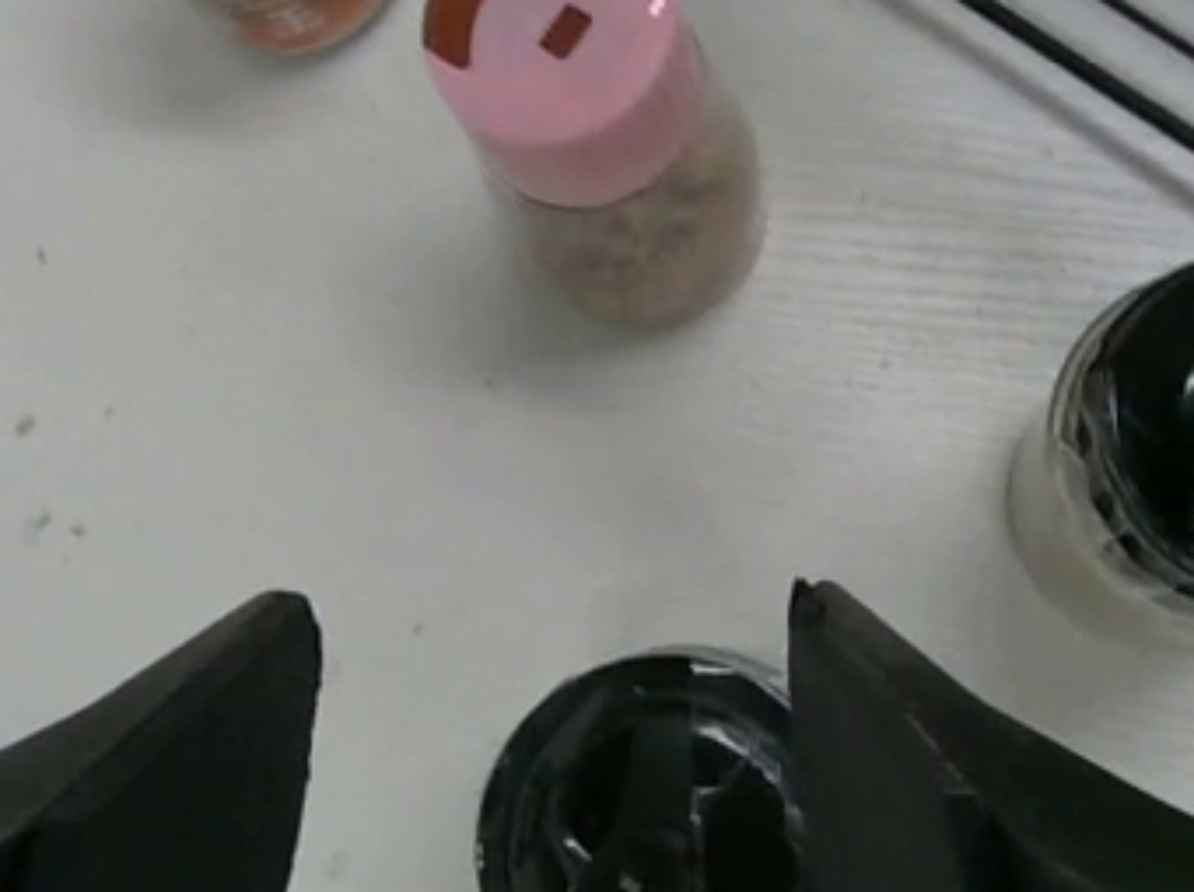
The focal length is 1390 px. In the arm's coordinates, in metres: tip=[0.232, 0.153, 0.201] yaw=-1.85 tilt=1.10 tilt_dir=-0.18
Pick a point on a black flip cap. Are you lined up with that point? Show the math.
Black flip cap: pixel (660, 848)
Where the gripper would land if lowered vertically: (655, 652)
Error right in the picture: about 0.001 m
Error up in the picture: about -0.029 m
Picture right, in the arm's axes = (cos(yaw), sin(yaw)) = (cos(-1.85), sin(-1.85)) = (-0.276, -0.961)
Picture up, in the arm's axes = (-sin(yaw), cos(yaw)) = (0.961, -0.276)
Move = error right * picture right + error up * picture up = 0.001 * (-0.276, -0.961) + (-0.029) * (0.961, -0.276) = (-0.028, 0.007) m
Goal = tip + move = (0.232, 0.153) + (-0.028, 0.007) = (0.204, 0.160) m
Length of the move = sqrt((-0.028)^2 + 0.007^2) = 0.029 m
Lined up (within 0.02 m)? 0.029 >= 0.02, so no
